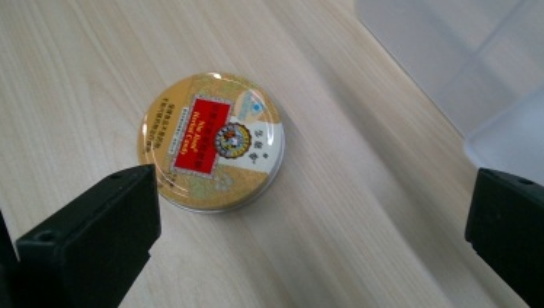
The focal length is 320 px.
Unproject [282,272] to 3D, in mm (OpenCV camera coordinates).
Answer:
(5, 57, 152)

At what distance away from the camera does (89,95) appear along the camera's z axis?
0.618 ft

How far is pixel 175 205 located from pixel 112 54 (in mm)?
111

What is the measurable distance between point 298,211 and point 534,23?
0.619 ft

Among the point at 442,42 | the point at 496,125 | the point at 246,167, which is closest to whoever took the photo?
the point at 496,125

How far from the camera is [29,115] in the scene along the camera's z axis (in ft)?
0.61

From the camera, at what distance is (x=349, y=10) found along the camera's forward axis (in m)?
0.20

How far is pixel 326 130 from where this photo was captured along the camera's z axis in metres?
0.17

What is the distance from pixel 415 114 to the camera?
0.17 meters

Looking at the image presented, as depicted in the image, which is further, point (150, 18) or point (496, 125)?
point (150, 18)

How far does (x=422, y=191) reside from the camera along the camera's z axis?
0.531ft

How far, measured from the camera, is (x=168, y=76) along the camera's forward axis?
190 mm

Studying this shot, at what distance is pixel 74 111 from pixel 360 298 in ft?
0.61

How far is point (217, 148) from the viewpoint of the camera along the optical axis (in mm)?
149

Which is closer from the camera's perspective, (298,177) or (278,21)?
(298,177)

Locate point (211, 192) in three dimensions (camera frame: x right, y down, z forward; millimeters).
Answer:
(-27, 17, 143)

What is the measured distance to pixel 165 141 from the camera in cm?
15.2

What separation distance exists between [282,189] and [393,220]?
0.190 feet

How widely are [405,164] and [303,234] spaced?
66 mm

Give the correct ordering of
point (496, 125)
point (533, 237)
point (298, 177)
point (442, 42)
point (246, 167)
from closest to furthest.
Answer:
point (533, 237) → point (496, 125) → point (246, 167) → point (298, 177) → point (442, 42)

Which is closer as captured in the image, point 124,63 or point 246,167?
point 246,167

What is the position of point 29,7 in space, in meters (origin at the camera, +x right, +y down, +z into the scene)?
(-0.161, -0.097, 0.212)

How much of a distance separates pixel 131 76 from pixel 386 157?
0.509 ft
